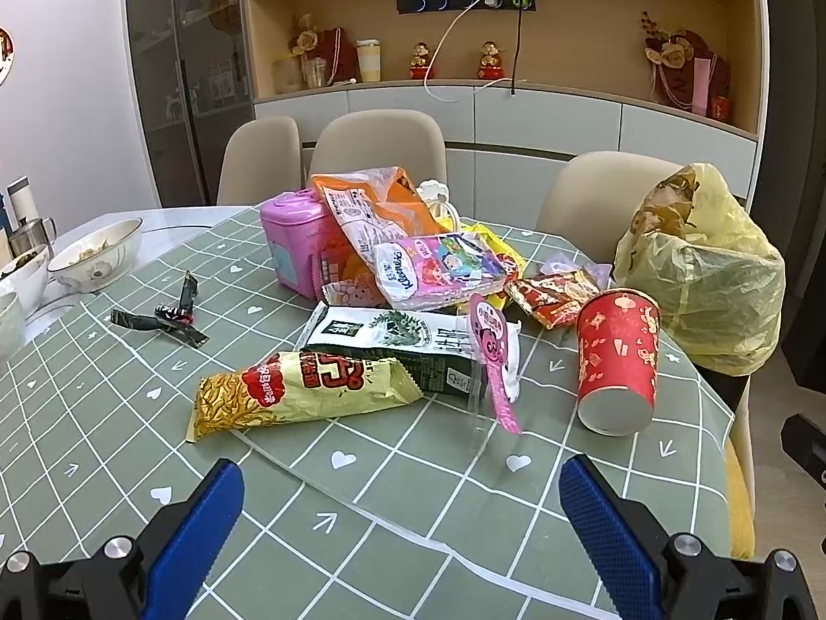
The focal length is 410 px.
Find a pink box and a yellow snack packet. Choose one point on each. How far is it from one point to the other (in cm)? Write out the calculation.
Pink box: pixel (299, 243), depth: about 35.6 cm
Yellow snack packet: pixel (299, 395), depth: about 25.1 cm
Difference across the image: about 13.1 cm
Depth difference = 35.6 - 25.1 = 10.5 cm
Total distance = sqrt(difference across the image^2 + depth difference^2) = sqrt(13.1^2 + 10.5^2) = 16.8 cm
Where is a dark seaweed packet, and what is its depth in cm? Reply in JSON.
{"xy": [398, 346], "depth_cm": 27.5}
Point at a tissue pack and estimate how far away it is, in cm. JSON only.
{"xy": [437, 270], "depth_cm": 33.4}
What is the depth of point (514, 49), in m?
1.04
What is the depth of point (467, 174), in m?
1.13
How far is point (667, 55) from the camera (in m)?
0.78
